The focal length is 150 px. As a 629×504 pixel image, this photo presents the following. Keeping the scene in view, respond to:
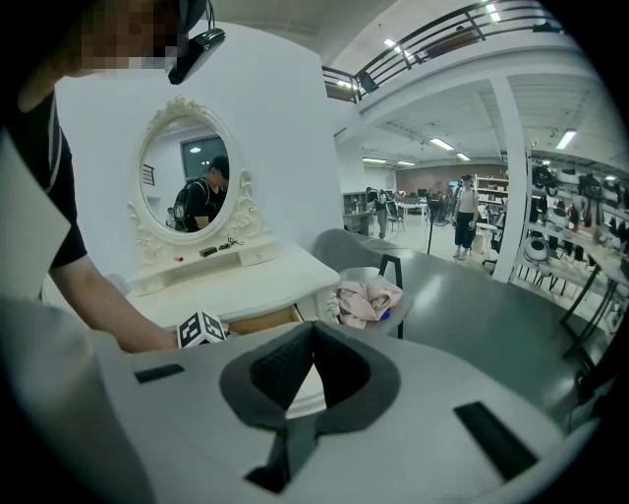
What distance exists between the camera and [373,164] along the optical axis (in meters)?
4.785

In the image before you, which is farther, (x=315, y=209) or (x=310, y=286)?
(x=315, y=209)

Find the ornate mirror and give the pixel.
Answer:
(192, 188)

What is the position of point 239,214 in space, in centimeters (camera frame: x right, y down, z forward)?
(-35.3, -16.6, 64.6)

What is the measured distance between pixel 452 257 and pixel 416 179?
3945mm

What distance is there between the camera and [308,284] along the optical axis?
1.414 feet

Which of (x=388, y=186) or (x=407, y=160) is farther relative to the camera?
(x=388, y=186)

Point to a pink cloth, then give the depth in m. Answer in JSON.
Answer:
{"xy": [369, 296], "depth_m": 0.691}

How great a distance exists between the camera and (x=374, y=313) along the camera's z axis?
1.982 ft

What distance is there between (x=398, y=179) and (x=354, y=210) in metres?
3.089

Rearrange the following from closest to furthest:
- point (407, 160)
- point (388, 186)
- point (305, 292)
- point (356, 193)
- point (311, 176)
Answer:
point (305, 292) < point (311, 176) < point (356, 193) < point (407, 160) < point (388, 186)

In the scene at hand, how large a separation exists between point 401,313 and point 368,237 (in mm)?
3029

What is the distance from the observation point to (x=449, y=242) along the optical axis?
8.736 ft

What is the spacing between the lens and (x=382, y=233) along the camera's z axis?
11.318 ft

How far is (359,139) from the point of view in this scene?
11.481 ft

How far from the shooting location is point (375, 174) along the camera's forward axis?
16.176 ft

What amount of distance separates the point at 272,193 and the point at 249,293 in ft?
1.660

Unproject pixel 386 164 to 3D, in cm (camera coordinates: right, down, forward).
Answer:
(272.8, -319.2, 484.6)

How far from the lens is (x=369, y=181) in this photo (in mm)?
4828
